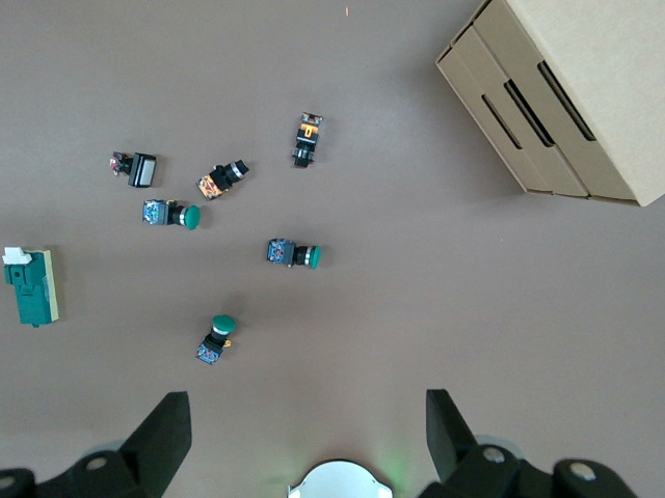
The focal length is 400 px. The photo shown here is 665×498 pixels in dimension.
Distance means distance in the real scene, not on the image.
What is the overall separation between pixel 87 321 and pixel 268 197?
380 mm

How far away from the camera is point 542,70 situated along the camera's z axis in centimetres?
36.5

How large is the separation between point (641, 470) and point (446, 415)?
845mm

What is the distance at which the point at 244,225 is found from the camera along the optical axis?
25.19 inches

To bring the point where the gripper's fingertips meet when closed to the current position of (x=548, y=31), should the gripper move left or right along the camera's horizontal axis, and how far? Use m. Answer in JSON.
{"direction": "right", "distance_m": 0.195}

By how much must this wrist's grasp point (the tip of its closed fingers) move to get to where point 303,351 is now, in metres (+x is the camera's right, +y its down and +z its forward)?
(-0.042, 0.111, 0.517)

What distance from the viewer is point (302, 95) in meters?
0.60

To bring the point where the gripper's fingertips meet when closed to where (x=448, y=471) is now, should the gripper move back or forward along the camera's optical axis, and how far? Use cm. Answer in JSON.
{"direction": "back", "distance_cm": 4.6}

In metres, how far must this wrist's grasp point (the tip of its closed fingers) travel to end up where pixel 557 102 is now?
0.37

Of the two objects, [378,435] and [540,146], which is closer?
[540,146]

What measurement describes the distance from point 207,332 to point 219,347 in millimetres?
40

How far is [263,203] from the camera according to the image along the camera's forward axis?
63.2cm

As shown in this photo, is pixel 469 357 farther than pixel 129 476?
Yes

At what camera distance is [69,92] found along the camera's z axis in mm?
605

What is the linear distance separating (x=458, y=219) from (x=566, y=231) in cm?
17.2

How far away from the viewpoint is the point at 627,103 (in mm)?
355

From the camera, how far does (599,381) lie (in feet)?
2.23

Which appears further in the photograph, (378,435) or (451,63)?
(378,435)

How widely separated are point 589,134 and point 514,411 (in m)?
0.51

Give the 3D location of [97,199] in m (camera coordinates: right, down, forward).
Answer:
(-0.379, -0.081, 0.637)

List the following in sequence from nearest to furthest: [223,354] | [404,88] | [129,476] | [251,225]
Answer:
[129,476] < [404,88] < [251,225] < [223,354]

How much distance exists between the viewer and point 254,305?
0.67m

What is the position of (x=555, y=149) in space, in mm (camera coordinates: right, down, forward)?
(245, -112, 444)

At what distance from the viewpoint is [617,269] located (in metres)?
0.64

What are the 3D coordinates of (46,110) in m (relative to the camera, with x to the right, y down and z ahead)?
(-0.443, -0.216, 0.611)

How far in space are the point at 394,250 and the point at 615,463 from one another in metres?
0.56

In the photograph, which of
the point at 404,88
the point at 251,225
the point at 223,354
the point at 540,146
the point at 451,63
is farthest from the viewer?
the point at 223,354
